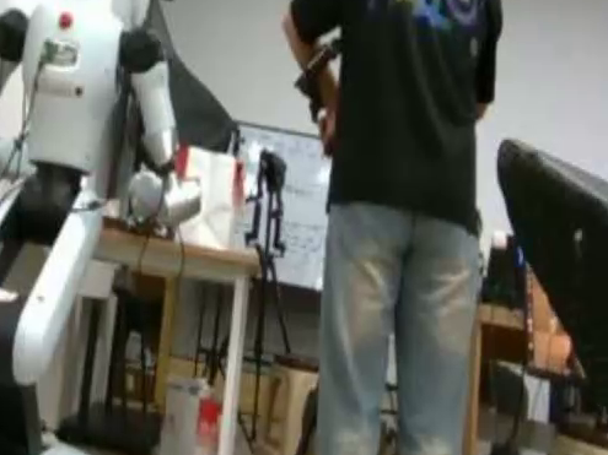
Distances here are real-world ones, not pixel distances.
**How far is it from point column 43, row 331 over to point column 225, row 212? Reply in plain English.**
It's about 0.96 metres.

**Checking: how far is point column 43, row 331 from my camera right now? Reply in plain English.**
The camera is 1.15 metres from point column 43, row 331.

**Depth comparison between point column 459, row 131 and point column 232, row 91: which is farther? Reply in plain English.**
It would be point column 232, row 91.

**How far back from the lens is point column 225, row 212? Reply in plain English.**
Close to 2.06 metres.

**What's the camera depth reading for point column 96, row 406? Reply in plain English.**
It's roughly 2.71 metres from the lens.

